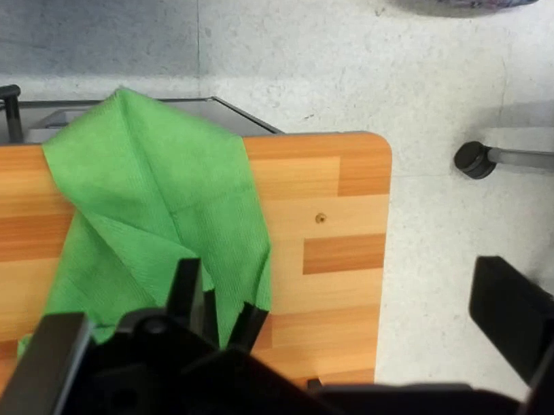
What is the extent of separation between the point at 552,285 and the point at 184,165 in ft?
3.632

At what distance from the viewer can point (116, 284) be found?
0.342m

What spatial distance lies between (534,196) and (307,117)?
533mm

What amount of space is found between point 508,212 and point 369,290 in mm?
811

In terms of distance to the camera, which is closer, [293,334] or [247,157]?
[247,157]

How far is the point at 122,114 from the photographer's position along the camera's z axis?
0.321 metres

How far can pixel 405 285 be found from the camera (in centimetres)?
108.0

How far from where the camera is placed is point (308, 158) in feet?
1.153

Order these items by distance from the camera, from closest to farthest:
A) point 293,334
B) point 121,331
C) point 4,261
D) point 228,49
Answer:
point 121,331 → point 4,261 → point 293,334 → point 228,49

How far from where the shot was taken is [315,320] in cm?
38.6

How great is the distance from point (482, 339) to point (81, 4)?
1080mm

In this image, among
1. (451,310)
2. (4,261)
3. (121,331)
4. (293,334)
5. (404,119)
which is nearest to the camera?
(121,331)

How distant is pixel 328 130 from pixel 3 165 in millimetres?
706

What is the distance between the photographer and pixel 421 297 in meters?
1.097

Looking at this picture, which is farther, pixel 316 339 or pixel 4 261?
pixel 316 339

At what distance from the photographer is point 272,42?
88.8cm

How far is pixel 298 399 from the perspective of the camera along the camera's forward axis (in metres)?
0.083

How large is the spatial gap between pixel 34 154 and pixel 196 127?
104 mm

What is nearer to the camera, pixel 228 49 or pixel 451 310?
pixel 228 49

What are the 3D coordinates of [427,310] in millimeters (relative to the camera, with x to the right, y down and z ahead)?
(331, 229, 1111)

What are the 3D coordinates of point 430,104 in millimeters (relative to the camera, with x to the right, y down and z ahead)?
(295, -197, 980)

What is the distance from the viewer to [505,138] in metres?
1.032

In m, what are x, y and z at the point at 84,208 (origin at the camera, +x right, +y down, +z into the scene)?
(-0.121, 0.000, 0.309)
